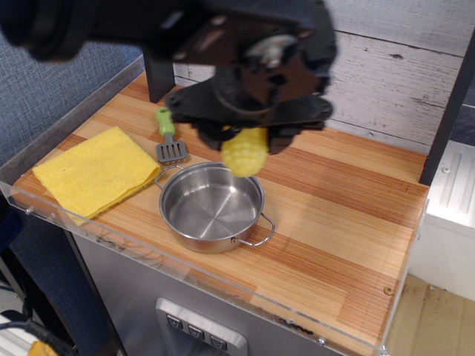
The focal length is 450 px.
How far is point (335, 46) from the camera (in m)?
0.197
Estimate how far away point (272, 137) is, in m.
0.314
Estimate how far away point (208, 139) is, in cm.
30.0
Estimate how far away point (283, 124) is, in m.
0.287
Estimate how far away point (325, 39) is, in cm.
19.8
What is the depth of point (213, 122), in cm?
29.1
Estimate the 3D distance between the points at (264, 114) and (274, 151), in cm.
7.5
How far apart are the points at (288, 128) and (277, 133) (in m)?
0.008
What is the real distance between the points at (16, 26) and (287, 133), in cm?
19.8
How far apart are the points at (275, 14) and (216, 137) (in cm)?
15.7
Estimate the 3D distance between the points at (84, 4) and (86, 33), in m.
0.008
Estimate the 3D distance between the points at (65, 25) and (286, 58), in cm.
8.5
